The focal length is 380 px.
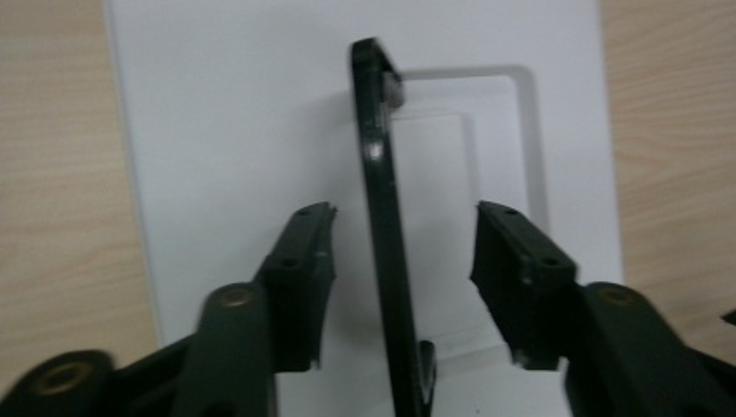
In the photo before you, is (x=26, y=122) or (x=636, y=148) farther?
(x=636, y=148)

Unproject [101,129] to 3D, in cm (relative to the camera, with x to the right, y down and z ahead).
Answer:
(-16.3, -4.8, 23.0)

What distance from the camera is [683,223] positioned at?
1.090ft

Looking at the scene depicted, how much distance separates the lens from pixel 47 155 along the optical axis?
0.738ft

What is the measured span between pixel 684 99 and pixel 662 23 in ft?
0.224

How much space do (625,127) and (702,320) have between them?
196 millimetres

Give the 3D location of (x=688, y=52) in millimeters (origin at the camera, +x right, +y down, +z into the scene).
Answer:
(278, -133, 322)

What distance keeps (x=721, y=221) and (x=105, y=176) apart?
1.638ft

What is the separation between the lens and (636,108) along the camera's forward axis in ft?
1.031

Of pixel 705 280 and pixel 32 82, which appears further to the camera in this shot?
pixel 705 280

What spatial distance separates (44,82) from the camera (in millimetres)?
223

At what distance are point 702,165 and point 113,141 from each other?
0.468 m

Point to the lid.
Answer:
(226, 131)

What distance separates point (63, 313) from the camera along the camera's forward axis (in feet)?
0.758

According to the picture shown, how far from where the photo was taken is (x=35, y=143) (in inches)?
8.80

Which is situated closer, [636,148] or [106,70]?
[106,70]

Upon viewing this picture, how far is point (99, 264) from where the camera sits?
9.15 inches

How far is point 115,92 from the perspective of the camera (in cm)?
23.0
